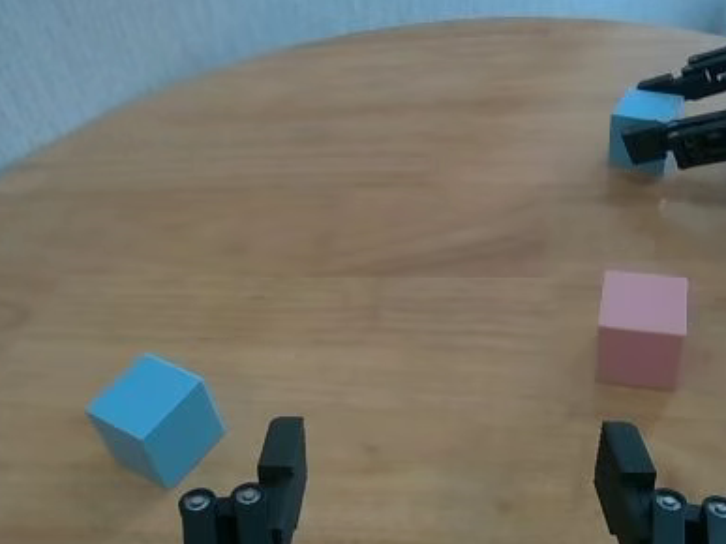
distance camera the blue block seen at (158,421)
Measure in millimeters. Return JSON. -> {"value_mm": 248}
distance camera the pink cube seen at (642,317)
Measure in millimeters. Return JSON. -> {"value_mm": 259}
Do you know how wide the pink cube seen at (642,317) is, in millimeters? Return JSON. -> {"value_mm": 29}
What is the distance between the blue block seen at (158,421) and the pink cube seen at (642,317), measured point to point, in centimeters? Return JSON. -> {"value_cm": 17.1}
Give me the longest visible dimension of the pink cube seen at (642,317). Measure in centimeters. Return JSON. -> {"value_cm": 4.1}
